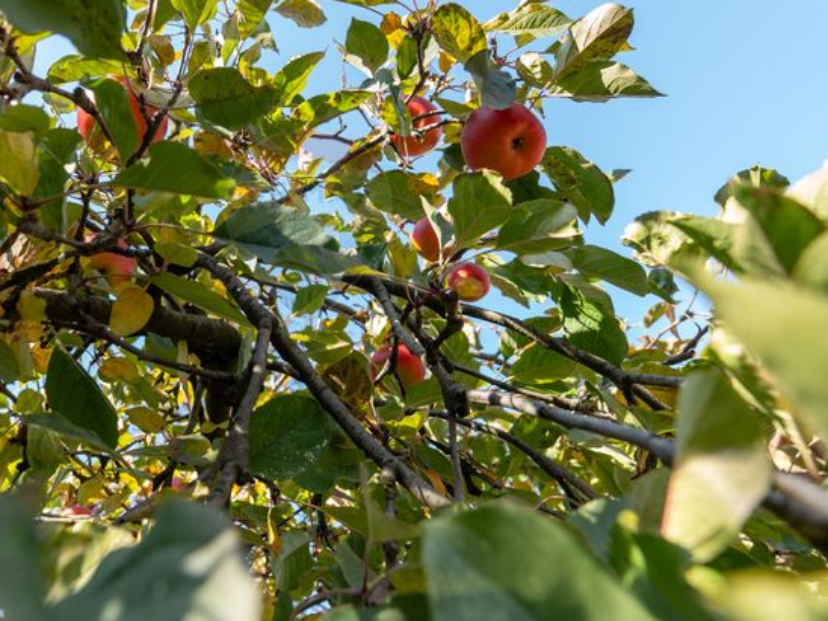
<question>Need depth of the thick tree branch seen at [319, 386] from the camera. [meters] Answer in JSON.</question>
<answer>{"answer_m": 0.530}</answer>
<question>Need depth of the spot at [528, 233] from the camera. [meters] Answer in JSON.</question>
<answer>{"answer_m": 0.597}</answer>
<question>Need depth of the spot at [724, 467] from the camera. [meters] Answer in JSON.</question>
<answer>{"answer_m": 0.235}</answer>
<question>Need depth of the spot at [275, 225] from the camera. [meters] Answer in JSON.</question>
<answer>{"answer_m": 0.497}</answer>
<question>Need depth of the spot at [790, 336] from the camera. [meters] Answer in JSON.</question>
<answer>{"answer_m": 0.168}</answer>
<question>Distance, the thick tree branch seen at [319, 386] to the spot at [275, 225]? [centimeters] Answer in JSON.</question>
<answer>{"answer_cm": 11.0}</answer>
